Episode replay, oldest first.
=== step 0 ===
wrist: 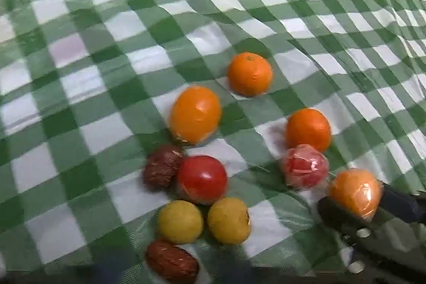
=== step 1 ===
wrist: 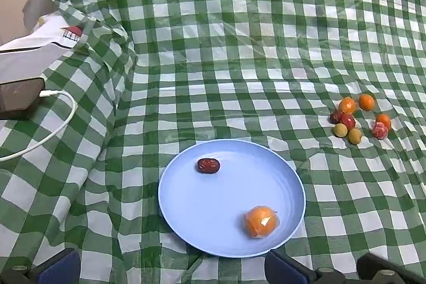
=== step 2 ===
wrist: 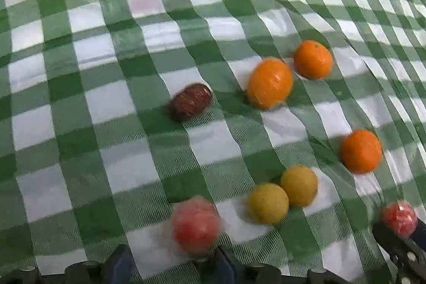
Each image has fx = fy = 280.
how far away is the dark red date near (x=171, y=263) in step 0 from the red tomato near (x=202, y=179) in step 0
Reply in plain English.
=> Just about 5.2 cm.
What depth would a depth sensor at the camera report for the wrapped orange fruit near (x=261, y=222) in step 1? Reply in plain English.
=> It's roughly 32.2 cm from the lens.
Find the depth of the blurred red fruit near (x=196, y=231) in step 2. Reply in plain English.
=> Maybe 14.8 cm.
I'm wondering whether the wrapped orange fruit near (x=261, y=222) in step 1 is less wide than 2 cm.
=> No
